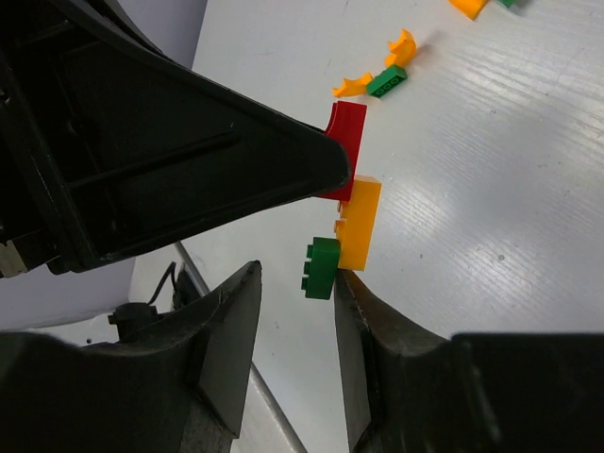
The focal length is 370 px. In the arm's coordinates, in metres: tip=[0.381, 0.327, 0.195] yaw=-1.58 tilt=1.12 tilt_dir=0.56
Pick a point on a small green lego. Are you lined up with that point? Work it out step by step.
Small green lego: pixel (324, 252)
Spot straight below the gripper: (486, 249)
Error right in the image ~ 0.021 m (as if seen from straight overhead; perspective puts the point's pixel left of the landing spot)
Error up in the image ~ 0.009 m
Image right, in the arm's axes = (cos(yaw), sin(yaw)) = (cos(-1.58), sin(-1.58)) = (-0.009, -1.000)
Image up, in the arm's axes = (-sin(yaw), cos(yaw)) = (1.000, -0.009)
Move = error right * image right + error up * image up = 0.021 * (-0.009, -1.000) + 0.009 * (1.000, -0.009) = (0.009, -0.021) m
Target = tip + move = (0.381, 0.327) + (0.009, -0.021) = (0.390, 0.306) m
Length of the move = sqrt(0.009**2 + (-0.021)**2) = 0.023 m
Lined up (within 0.02 m)? 0.023 >= 0.02, so no
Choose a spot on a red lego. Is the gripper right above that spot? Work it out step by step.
Red lego: pixel (346, 122)
Spot straight below the gripper: (486, 249)
Error right in the image ~ 0.036 m (as if seen from straight overhead; perspective puts the point's pixel left of the landing spot)
Error up in the image ~ 0.051 m
Image right, in the arm's axes = (cos(yaw), sin(yaw)) = (cos(-1.58), sin(-1.58)) = (-0.009, -1.000)
Image up, in the arm's axes = (-sin(yaw), cos(yaw)) = (1.000, -0.009)
Move = error right * image right + error up * image up = 0.036 * (-0.009, -1.000) + 0.051 * (1.000, -0.009) = (0.051, -0.036) m
Target = tip + move = (0.381, 0.327) + (0.051, -0.036) = (0.432, 0.291) m
Length of the move = sqrt(0.051**2 + (-0.036)**2) = 0.062 m
Lined up (within 0.02 m)? 0.062 >= 0.02, so no
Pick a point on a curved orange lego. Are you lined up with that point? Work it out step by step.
Curved orange lego: pixel (351, 87)
Spot straight below the gripper: (486, 249)
Error right in the image ~ -0.104 m
Error up in the image ~ 0.137 m
Image right, in the arm's axes = (cos(yaw), sin(yaw)) = (cos(-1.58), sin(-1.58)) = (-0.009, -1.000)
Image up, in the arm's axes = (-sin(yaw), cos(yaw)) = (1.000, -0.009)
Move = error right * image right + error up * image up = -0.104 * (-0.009, -1.000) + 0.137 * (1.000, -0.009) = (0.138, 0.103) m
Target = tip + move = (0.381, 0.327) + (0.138, 0.103) = (0.519, 0.430) m
Length of the move = sqrt(0.138**2 + 0.103**2) = 0.172 m
Lined up (within 0.02 m)? 0.172 >= 0.02, so no
